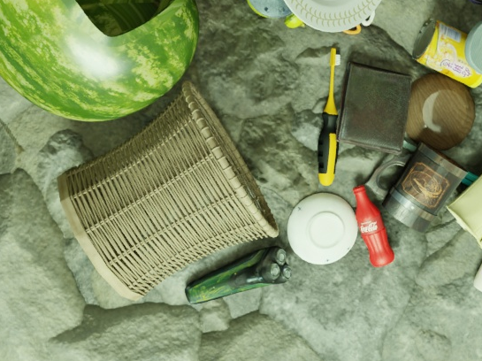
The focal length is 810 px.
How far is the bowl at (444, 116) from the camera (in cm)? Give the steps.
Edges: (439, 73), (439, 151)
Actual span across the line of sight ≈ 11.5 cm
Apparent span = 151 - 73 = 78 px
Depth = focal length * actual span / apparent span = 810 * 11.5 / 78 = 119.4 cm
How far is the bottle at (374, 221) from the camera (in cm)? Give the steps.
Edges: (358, 185), (384, 266)
Actual span across the line of sight ≈ 12.2 cm
Apparent span = sqrt((384 - 358)^2 + (266 - 185)^2) = 85 px
Depth = focal length * actual span / apparent span = 810 * 12.2 / 85 = 116.3 cm
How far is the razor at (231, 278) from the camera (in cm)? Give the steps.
Edges: (185, 287), (287, 262)
Actual span across the line of sight ≈ 14.5 cm
Apparent span = sqrt((287 - 185)^2 + (287 - 262)^2) = 105 px
Depth = focal length * actual span / apparent span = 810 * 14.5 / 105 = 111.9 cm
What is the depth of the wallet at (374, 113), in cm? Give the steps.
Edges: (379, 68), (365, 148)
Actual span across the line of sight ≈ 11.7 cm
Apparent span = sqrt((379 - 365)^2 + (148 - 68)^2) = 81 px
Depth = focal length * actual span / apparent span = 810 * 11.7 / 81 = 117.0 cm
